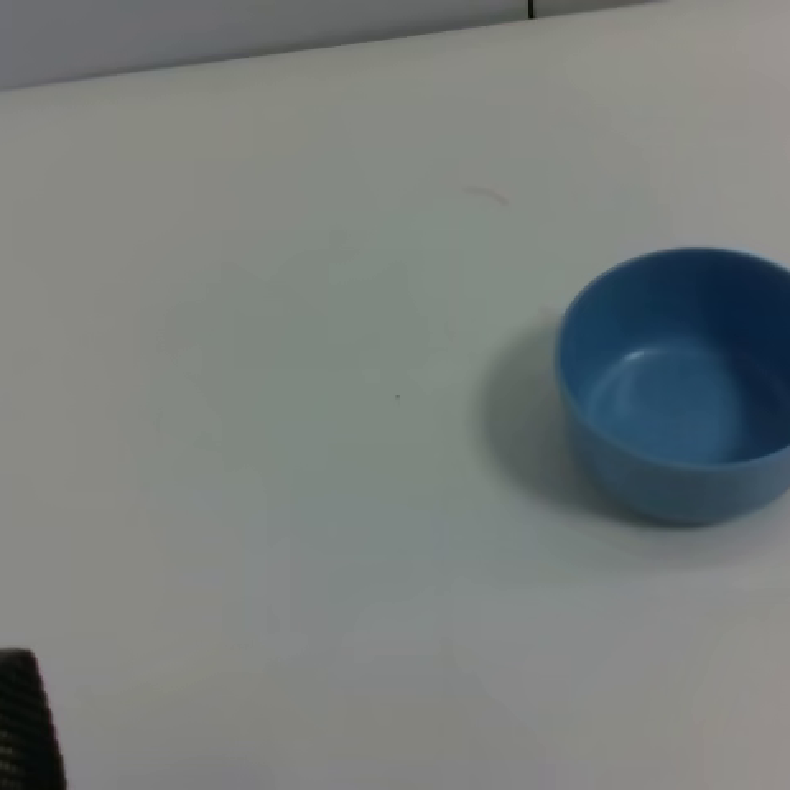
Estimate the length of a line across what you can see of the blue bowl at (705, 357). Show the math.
True size ≈ 11.8 cm
Edges: (676, 251), (739, 513)
Size in the image = √((739 − 676)² + (513 − 251)²) = 269 px
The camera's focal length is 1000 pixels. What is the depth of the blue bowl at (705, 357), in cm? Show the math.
Distance = focal length × true size / size in the image = 1000 × 11.8 / 269 = 43.9 cm
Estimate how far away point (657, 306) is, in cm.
46.0
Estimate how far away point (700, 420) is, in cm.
45.1
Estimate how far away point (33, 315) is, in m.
0.548
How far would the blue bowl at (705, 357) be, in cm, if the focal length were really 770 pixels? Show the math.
Distance = focal length × true size / size in the image = 770 × 11.8 / 269 = 33.8 cm
